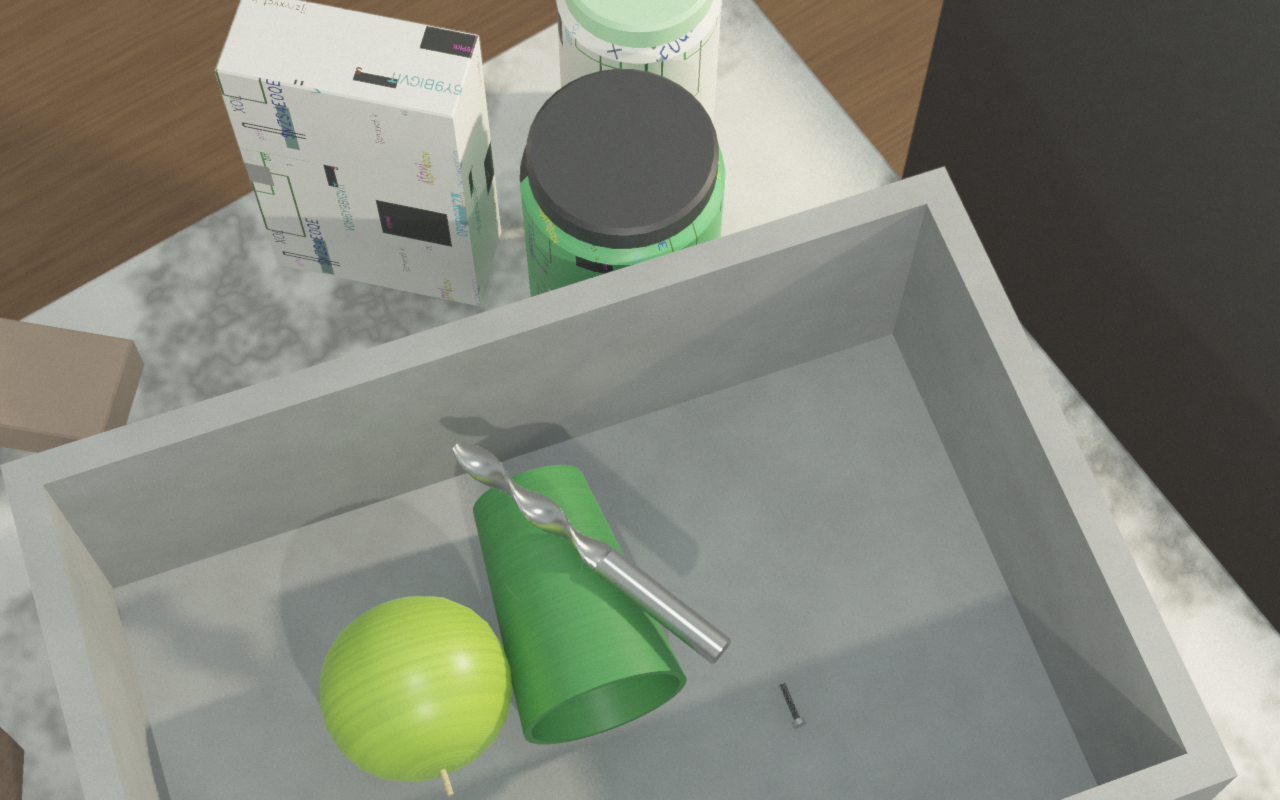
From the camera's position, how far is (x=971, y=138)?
1.332m

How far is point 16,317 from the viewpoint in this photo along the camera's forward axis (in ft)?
6.241

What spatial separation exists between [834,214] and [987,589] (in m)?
0.178

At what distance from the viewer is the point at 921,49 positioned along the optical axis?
6.645 feet

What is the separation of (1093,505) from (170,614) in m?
0.381

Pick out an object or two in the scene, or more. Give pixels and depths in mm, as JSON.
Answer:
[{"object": "jar", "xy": [617, 177], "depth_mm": 809}, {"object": "bolt", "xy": [792, 707], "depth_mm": 857}]

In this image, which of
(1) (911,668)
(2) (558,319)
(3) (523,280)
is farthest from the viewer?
(3) (523,280)

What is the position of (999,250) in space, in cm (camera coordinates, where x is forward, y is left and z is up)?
(138.4, -23.7, 9.9)

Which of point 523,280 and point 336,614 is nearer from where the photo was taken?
point 336,614

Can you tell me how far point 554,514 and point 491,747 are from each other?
10.6 centimetres

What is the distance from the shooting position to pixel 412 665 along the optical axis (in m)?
0.786

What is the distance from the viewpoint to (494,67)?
99.1 cm

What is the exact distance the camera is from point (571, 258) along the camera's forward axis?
822 millimetres

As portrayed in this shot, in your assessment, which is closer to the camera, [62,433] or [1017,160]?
[62,433]

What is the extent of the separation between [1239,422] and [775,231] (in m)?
0.510

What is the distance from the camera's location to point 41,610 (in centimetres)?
75.4

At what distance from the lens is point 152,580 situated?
34.73 inches

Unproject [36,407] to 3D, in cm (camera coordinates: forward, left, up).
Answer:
(88.9, 25.6, -0.3)
